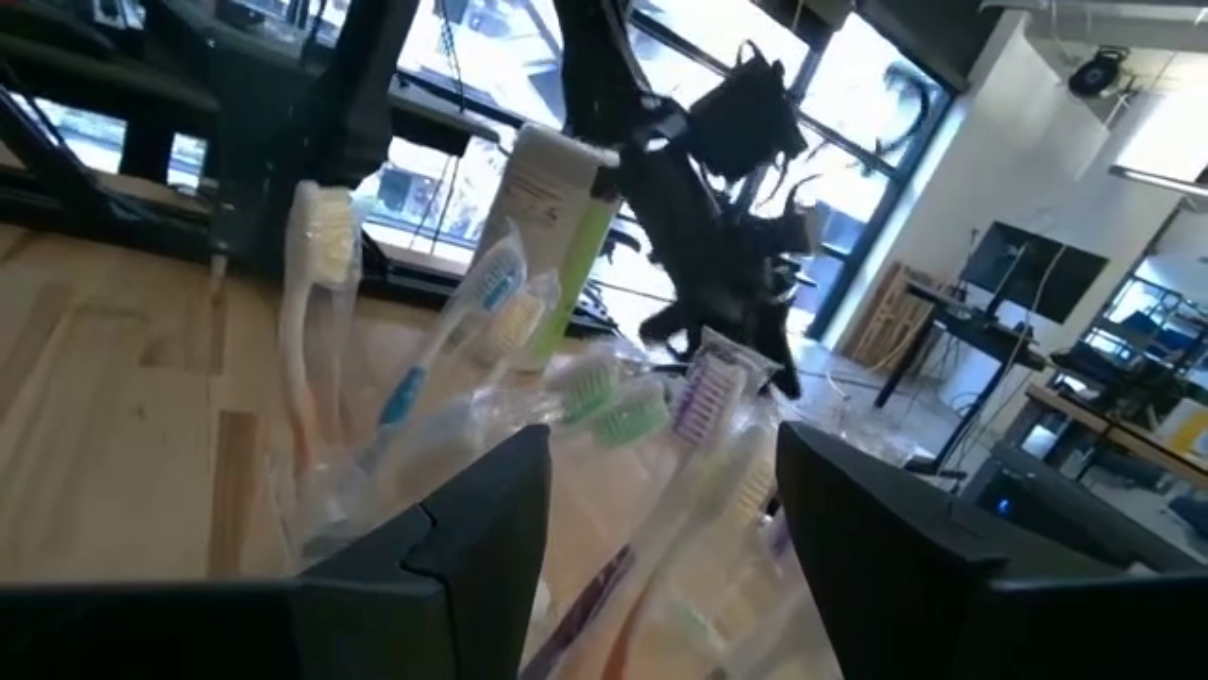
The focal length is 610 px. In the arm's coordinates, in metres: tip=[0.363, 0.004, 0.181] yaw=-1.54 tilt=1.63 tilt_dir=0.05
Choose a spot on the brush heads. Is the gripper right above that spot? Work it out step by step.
Brush heads: at (604, 397)
Where the gripper would land: below the image
Gap right in the image: about -0.005 m
Gap up in the image: about 0.080 m
Image right, in the arm's axes = (cos(yaw), sin(yaw)) = (cos(-1.54), sin(-1.54)) = (0.031, -1.000)
Image up, in the arm's axes = (-sin(yaw), cos(yaw)) = (1.000, 0.031)
Move = gap right * image right + gap up * image up = -0.005 * (0.031, -1.000) + 0.080 * (1.000, 0.031) = (0.080, 0.007) m
New position = tip + move = (0.363, 0.004) + (0.080, 0.007) = (0.443, 0.011) m
Distance to move = sqrt(0.080^2 + 0.007^2) = 0.080 m
Lined up (within 0.02 m)? 0.080 >= 0.02, so no
